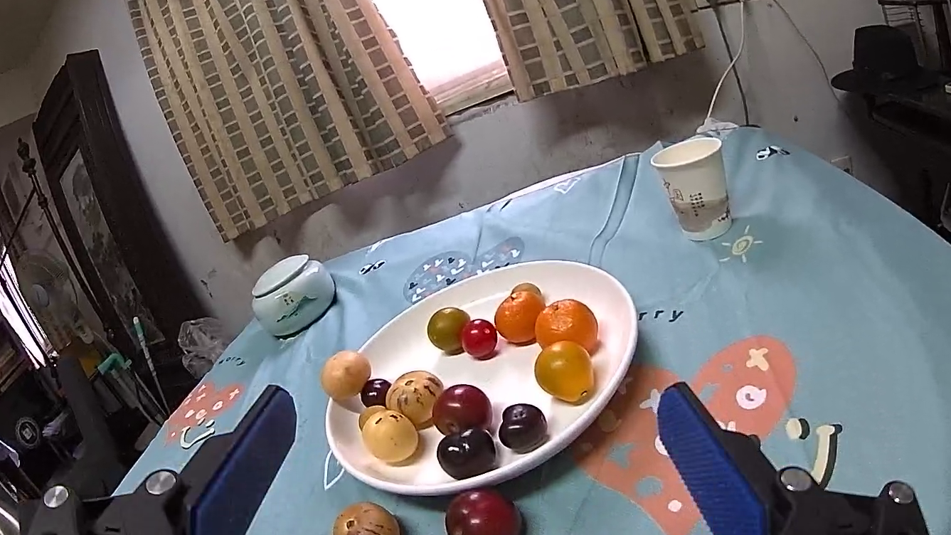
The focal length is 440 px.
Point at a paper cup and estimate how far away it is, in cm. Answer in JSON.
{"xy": [692, 173], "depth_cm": 34.9}
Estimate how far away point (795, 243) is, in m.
0.292
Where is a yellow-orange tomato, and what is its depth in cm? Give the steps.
Location: (562, 369)
Edge pixels: (534, 372), (593, 372)
Size in pixels = 593 - 534 = 59 px
Physical size ≈ 3.9 cm
Depth = focal length · physical size / size in pixels = 440 · 3.9 / 59 = 29.1 cm
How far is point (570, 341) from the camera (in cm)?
28.3
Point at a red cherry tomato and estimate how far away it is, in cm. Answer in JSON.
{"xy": [479, 334], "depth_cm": 35.9}
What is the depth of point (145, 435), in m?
1.852
